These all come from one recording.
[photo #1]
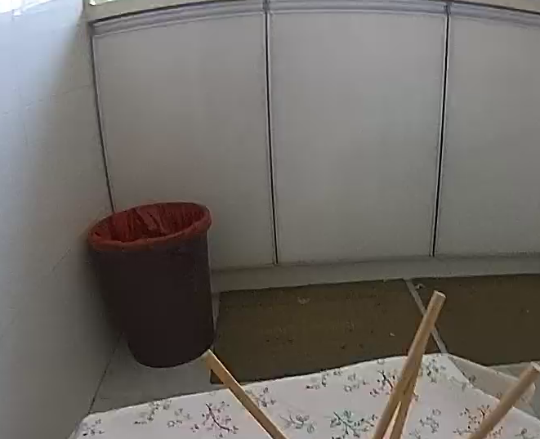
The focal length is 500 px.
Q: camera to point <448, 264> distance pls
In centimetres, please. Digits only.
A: 130.1
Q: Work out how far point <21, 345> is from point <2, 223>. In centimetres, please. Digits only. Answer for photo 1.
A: 19.5
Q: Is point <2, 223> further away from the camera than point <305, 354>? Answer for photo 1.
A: no
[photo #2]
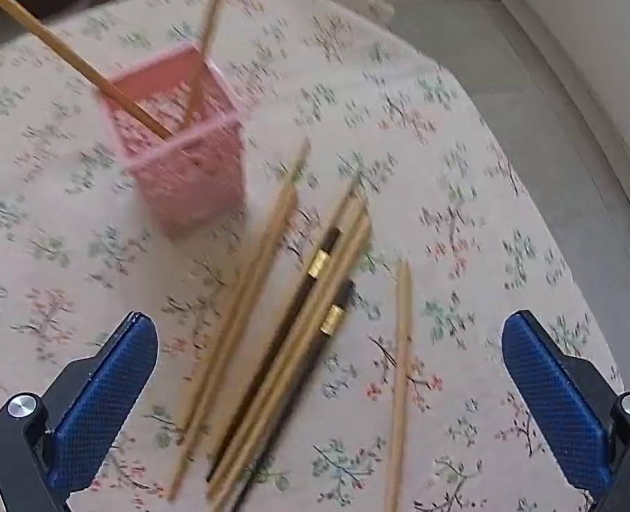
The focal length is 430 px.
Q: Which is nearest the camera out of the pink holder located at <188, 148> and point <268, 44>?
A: pink holder located at <188, 148>
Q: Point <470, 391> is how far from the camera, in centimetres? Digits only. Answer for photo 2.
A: 28.5
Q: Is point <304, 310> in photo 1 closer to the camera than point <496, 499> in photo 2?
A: no
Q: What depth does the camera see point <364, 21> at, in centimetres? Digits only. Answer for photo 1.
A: 107.1
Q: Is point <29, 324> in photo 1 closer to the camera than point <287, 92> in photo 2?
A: no
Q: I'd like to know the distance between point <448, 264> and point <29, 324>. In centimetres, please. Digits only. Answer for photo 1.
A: 103.5
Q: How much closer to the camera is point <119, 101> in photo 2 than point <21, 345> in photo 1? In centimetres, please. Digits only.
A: 50.6
